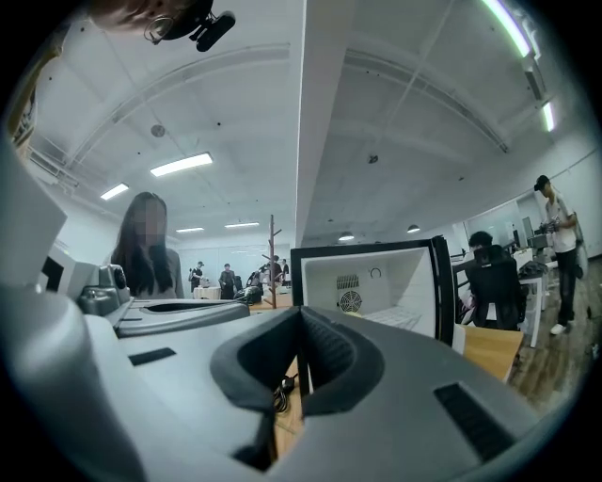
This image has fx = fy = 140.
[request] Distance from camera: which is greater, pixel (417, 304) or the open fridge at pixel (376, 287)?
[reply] open fridge at pixel (376, 287)
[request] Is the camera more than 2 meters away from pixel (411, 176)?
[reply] Yes
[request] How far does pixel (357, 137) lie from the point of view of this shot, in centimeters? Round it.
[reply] 210
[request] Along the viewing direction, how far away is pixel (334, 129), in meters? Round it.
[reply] 1.96
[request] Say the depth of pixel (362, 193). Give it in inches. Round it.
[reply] 145
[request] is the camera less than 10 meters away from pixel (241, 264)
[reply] Yes
